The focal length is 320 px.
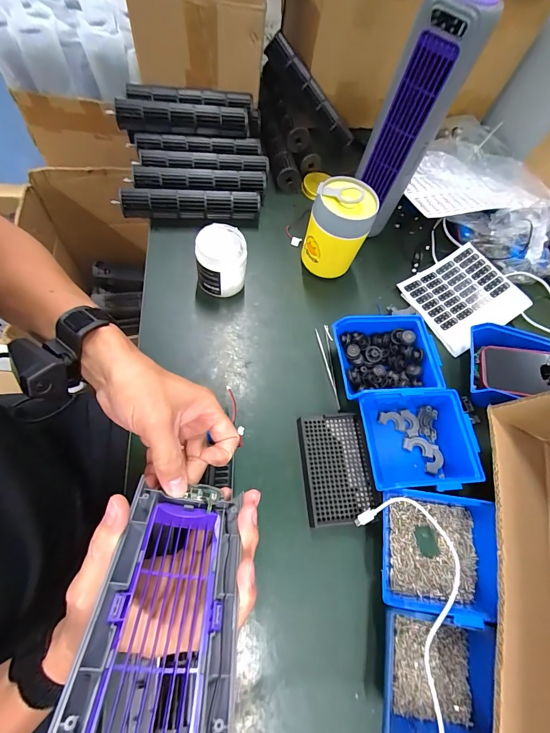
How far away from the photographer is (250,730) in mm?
317

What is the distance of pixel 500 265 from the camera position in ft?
1.990

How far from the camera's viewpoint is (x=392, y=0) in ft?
1.839

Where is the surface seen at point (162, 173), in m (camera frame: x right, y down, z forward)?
(-0.200, -0.342, 0.575)

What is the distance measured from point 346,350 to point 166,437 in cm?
31.0

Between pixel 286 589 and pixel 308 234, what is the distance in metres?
0.488

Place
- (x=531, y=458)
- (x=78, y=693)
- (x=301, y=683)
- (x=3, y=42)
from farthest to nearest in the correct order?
(x=3, y=42)
(x=531, y=458)
(x=301, y=683)
(x=78, y=693)

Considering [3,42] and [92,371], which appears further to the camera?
[3,42]

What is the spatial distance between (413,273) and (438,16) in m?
0.330

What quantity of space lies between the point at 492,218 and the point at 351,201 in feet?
0.979

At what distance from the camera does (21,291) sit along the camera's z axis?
0.317m

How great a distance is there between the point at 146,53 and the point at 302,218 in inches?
16.81

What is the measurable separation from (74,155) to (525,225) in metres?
1.396

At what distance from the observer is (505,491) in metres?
0.372

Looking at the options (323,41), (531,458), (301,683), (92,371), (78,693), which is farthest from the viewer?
(323,41)

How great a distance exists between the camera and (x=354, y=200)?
0.465 meters

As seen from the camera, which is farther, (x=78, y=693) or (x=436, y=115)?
(x=436, y=115)

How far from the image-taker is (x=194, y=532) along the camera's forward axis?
0.924ft

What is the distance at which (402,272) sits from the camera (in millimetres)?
598

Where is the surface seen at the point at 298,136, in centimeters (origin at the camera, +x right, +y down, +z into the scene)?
(4.6, -44.3, 62.6)

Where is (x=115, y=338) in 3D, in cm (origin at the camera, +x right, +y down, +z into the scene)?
(-14.1, -2.5, 28.7)

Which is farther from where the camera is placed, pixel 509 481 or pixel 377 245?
pixel 377 245

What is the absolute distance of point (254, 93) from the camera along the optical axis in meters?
0.745
